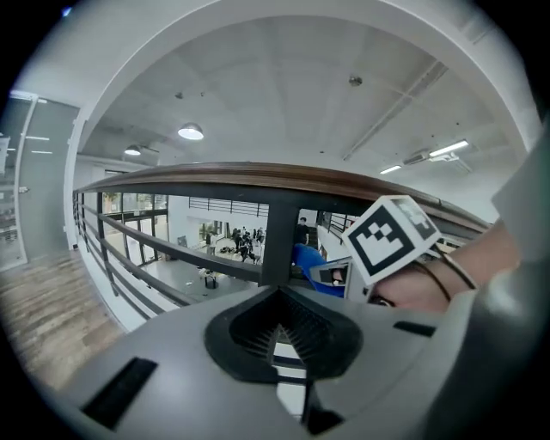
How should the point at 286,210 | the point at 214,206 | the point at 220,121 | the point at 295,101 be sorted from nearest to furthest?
the point at 286,210, the point at 295,101, the point at 220,121, the point at 214,206

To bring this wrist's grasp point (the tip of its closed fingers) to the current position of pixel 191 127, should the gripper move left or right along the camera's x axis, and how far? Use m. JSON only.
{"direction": "left", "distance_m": 1.644}

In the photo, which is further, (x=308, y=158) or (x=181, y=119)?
(x=308, y=158)

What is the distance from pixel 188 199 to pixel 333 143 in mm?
8255

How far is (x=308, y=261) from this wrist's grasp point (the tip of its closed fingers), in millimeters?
157

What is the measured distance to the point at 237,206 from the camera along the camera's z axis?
6.653 meters

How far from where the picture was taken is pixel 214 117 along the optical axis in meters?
3.217

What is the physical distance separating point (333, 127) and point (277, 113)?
5.913 feet

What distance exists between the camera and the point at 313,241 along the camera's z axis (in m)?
5.367

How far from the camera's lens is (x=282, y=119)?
3418 mm

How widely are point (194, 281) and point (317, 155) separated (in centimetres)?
787.0

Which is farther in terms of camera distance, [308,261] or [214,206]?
[214,206]

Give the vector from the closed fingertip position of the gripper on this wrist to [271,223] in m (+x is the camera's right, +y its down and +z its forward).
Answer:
(-0.021, -0.048, 0.147)

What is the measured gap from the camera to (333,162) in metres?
5.513

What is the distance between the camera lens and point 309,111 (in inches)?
114.34

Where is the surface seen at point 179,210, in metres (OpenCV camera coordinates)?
(-5.691, -0.606, 6.441)

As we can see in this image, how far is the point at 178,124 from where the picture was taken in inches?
124.41

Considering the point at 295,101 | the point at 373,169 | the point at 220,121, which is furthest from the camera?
the point at 373,169

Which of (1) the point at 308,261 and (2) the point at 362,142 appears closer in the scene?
(1) the point at 308,261

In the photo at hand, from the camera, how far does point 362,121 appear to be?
8.899 ft

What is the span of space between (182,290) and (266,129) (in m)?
6.780

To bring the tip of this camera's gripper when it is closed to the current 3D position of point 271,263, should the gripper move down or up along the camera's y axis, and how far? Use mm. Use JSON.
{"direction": "down", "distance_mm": 37}

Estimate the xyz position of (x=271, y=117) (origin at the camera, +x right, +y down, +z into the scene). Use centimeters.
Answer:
(-19.7, -319.1, 337.1)

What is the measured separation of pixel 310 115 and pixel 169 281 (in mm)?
7861

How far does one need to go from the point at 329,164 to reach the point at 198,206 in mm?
7489

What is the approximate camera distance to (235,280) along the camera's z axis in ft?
17.614

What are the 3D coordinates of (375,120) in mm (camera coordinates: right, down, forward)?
(2630, -2699, 2469)
